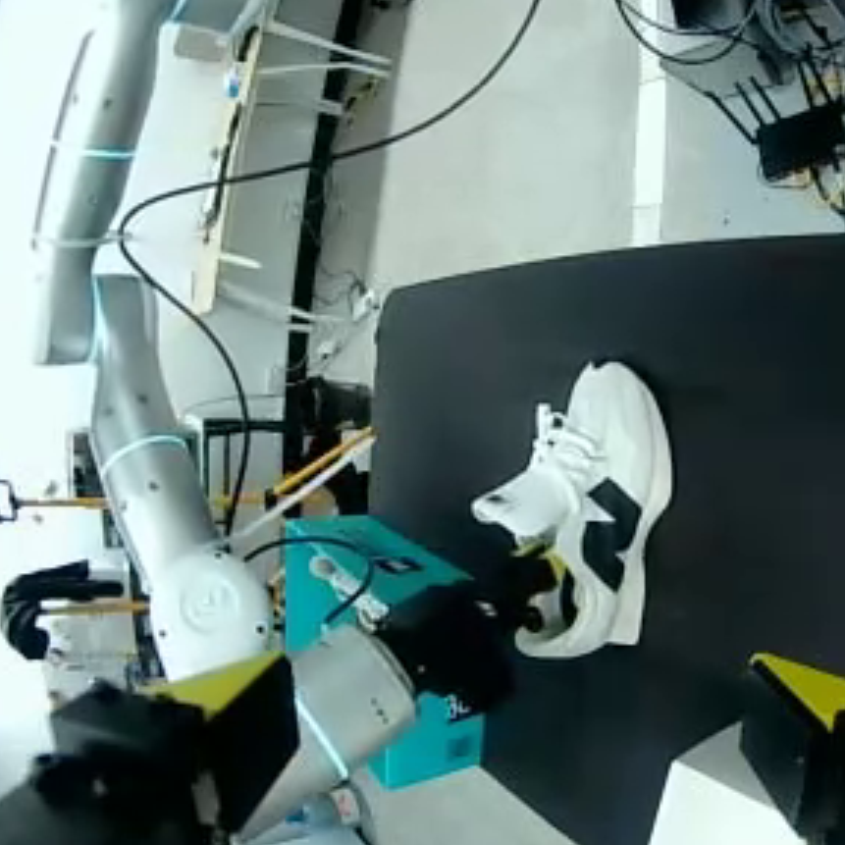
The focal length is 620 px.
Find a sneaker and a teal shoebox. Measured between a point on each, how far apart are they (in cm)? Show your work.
Sneaker: at (593, 493), depth ≈ 55.7 cm
Teal shoebox: at (443, 743), depth ≈ 77.6 cm
Gap in the image plane ≈ 39.9 cm
Depth gap = 77.6 - 55.7 = 21.9 cm
Distance = √(gap in the image plane² + depth gap²) = √(39.9² + 21.9²) = 45.5 cm
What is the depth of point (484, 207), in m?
2.128
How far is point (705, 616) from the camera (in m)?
0.541
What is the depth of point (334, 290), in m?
3.261
